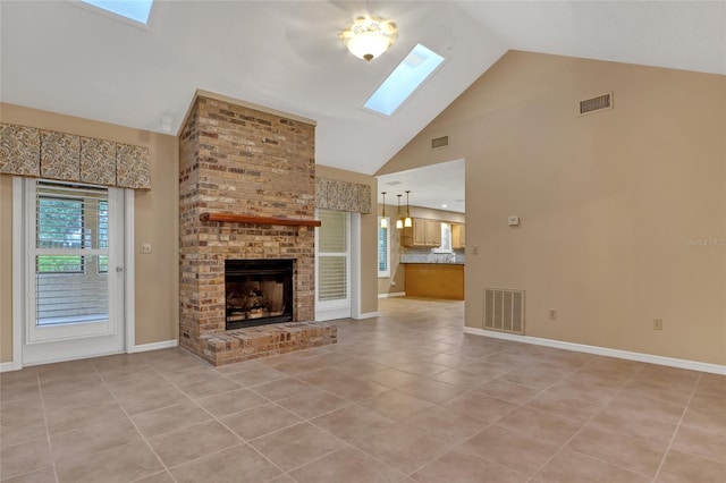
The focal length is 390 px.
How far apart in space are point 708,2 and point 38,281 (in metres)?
6.39

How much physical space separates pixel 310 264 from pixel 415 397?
8.86ft

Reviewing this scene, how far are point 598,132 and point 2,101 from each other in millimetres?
6308

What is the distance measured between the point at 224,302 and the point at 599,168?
463 cm

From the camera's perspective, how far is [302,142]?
5312mm

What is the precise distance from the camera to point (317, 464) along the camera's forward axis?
2.18 m

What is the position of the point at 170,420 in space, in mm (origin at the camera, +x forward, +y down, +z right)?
(2748, 1258, -1354)

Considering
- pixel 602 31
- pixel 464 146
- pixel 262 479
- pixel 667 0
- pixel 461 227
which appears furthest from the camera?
pixel 461 227

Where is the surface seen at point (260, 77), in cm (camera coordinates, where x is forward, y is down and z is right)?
(437, -184, -115)

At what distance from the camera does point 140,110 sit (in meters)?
4.40

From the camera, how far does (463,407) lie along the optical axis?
2.96 m

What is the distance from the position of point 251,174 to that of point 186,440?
3.13 meters

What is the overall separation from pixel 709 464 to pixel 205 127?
502 centimetres

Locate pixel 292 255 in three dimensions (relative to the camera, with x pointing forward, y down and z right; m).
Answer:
(5.21, 0.19, -0.95)

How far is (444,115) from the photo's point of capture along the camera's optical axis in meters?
6.02

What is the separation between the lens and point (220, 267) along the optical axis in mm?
4512

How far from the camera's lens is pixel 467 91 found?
226 inches

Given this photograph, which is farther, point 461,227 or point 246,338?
point 461,227

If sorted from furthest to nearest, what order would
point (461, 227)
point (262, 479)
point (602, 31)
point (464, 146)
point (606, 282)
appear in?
point (461, 227), point (464, 146), point (606, 282), point (602, 31), point (262, 479)

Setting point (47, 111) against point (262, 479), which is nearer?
point (262, 479)

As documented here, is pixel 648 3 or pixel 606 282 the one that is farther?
pixel 606 282

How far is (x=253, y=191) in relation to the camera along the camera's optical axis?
4.79m

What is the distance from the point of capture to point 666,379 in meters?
3.65
